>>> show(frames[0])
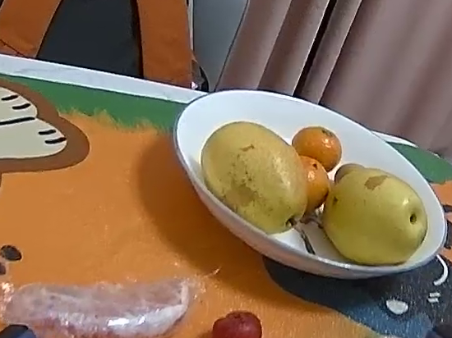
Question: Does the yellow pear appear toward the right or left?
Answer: right

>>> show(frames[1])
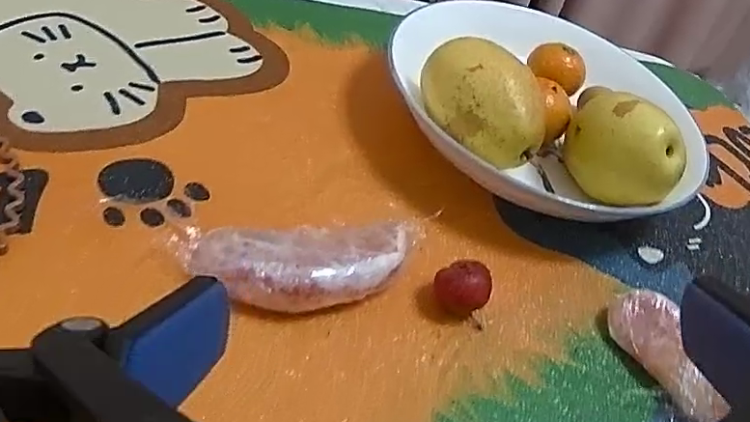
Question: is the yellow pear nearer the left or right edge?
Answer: right

